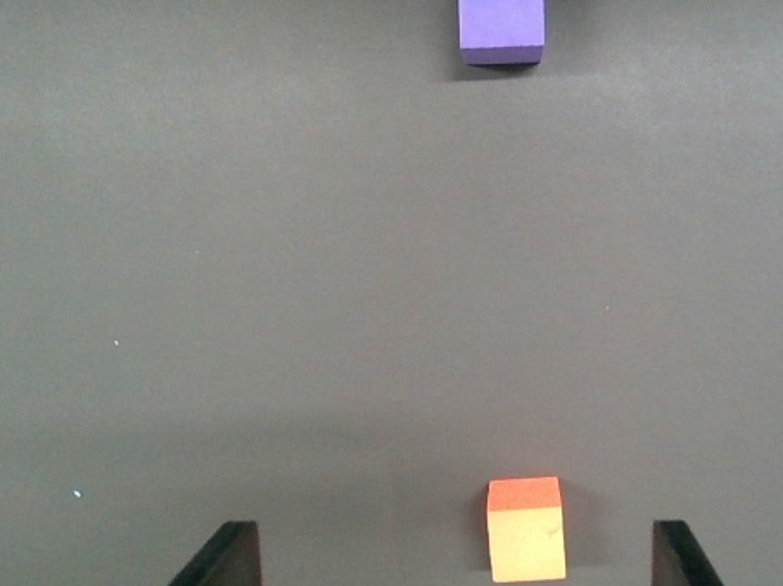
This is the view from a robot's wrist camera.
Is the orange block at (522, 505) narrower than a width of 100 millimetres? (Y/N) Y.
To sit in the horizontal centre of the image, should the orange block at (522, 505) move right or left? Left.
